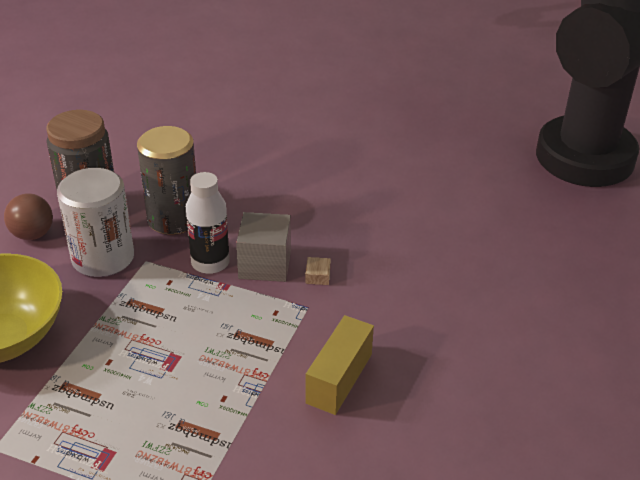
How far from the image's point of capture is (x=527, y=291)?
3.507 feet

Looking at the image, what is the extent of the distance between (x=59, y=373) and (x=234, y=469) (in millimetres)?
225

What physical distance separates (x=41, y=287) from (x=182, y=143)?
229mm

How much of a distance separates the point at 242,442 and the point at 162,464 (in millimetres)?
79

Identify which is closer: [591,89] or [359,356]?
[359,356]

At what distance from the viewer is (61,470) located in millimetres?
868

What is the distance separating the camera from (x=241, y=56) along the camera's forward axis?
1485 mm

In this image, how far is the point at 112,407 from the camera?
3.043 ft

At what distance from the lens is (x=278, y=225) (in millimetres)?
1066

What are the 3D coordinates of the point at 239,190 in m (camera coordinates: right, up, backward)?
(-0.106, 0.065, -1.210)

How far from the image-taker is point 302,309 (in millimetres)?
1040

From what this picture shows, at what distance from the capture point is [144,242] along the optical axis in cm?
112.6

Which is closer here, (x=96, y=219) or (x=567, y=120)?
(x=96, y=219)

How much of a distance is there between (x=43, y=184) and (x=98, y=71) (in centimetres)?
29.8

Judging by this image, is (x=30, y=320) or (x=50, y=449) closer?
(x=50, y=449)

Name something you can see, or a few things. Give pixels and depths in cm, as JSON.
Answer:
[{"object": "ball", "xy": [28, 216], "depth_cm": 108.8}, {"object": "bottle", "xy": [207, 225], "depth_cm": 103.8}]

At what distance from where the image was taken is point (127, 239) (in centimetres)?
106.8

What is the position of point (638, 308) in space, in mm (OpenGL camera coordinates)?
(364, -78, -1050)
